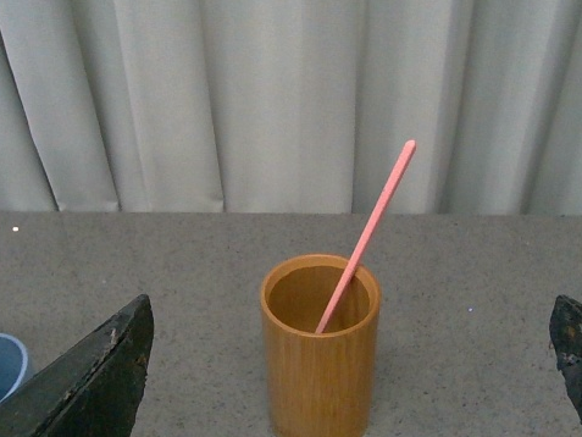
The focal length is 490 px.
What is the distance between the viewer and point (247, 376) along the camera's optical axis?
426 mm

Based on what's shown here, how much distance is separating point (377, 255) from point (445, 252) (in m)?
0.082

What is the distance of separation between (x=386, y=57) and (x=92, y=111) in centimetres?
35.6

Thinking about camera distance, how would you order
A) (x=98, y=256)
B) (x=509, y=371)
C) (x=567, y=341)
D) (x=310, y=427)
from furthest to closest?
(x=98, y=256) > (x=509, y=371) > (x=310, y=427) > (x=567, y=341)

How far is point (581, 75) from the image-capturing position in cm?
58.0

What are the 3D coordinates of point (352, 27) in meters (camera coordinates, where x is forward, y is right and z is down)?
(0.520, 0.067, -0.209)

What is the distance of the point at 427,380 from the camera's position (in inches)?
16.45

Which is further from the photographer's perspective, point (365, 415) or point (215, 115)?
point (215, 115)

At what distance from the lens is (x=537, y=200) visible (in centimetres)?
68.0

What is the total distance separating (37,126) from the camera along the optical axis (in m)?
0.570

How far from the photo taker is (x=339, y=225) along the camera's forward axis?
2.014ft

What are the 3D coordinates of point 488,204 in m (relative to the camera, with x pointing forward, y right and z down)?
(0.652, 0.268, -0.019)

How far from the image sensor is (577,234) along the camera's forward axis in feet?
1.937

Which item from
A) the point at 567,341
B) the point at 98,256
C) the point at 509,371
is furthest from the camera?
the point at 98,256

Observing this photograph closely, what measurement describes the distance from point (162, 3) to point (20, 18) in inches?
5.90

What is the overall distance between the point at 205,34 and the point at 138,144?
15.5 centimetres

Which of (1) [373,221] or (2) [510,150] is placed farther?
(2) [510,150]

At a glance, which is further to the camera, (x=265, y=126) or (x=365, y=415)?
(x=265, y=126)

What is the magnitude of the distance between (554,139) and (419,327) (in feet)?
1.156

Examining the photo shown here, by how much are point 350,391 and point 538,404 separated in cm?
18.0

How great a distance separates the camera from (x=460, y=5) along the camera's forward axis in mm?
508

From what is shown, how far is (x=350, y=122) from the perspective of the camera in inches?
23.04

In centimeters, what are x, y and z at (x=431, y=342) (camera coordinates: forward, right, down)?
(45.2, 13.0, 11.5)
